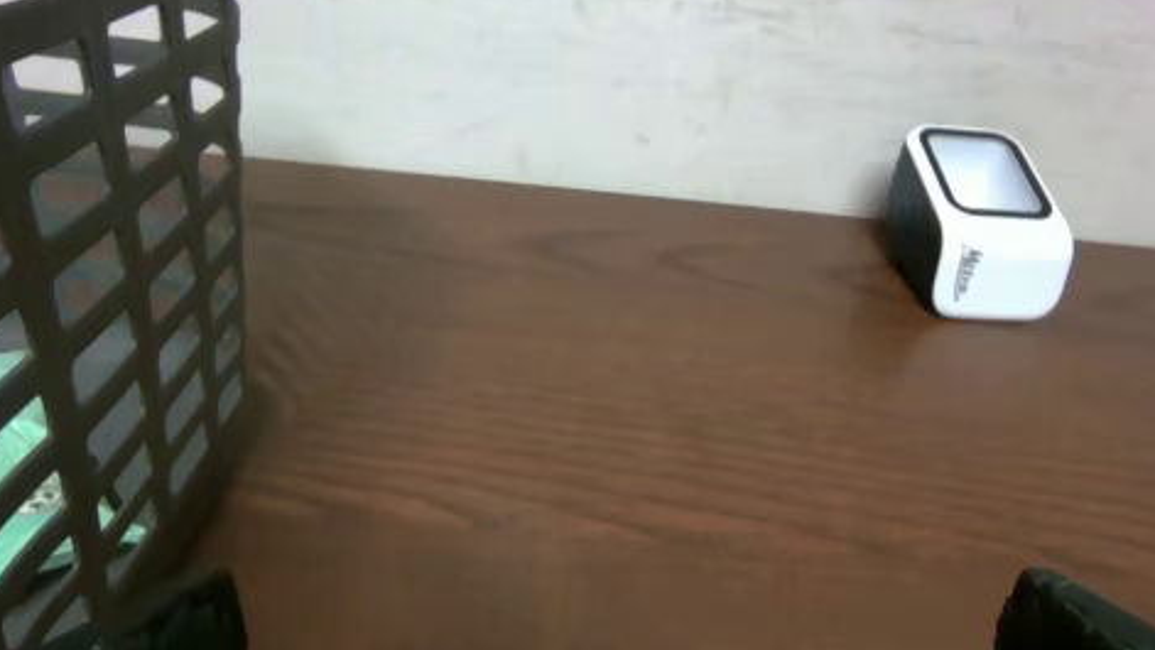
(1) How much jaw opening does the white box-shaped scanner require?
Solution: Around 11.5 centimeters.
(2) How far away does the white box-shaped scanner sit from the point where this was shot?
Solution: Around 47.8 centimeters.
